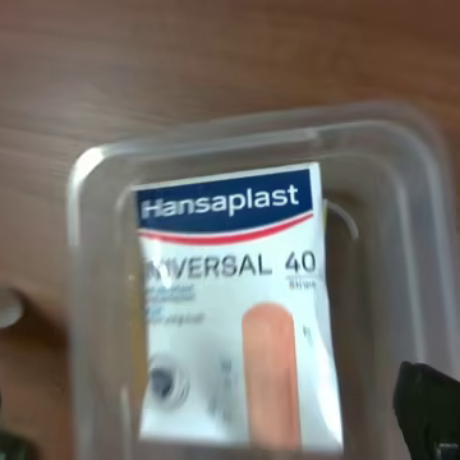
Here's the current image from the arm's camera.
How far left/right, up/down and in/out from the fingertips is the container seen at [373, 145] (centimetres)?
right 9.1, up 1.8 and forward 15.7
